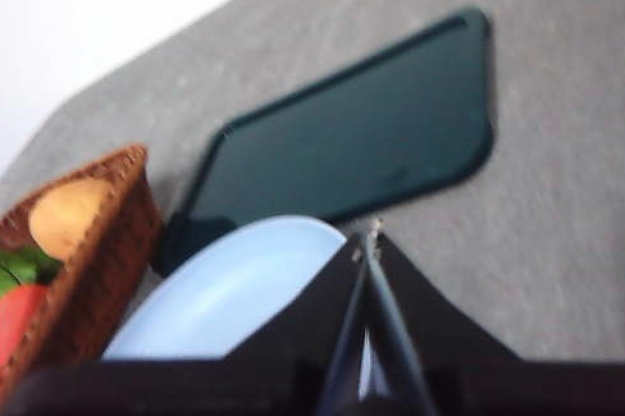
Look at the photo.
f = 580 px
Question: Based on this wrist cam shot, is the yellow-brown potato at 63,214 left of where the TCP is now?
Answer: yes

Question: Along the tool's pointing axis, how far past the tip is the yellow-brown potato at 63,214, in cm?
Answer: about 26.9cm

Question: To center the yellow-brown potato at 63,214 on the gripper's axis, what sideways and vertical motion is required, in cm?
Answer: 22.1cm to the left, then 13.3cm down

